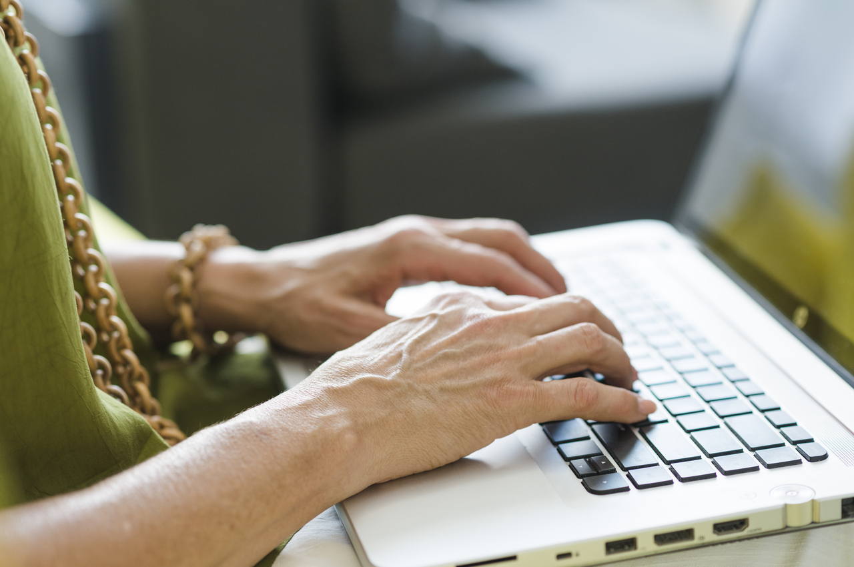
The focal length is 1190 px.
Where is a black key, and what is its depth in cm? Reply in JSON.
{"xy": [624, 445], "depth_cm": 50.1}
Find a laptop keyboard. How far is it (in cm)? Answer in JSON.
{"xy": [683, 396], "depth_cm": 53.7}
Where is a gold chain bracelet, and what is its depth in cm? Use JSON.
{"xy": [187, 291], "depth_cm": 62.3}
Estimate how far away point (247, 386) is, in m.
0.610
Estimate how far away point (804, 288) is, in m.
0.608
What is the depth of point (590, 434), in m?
0.509
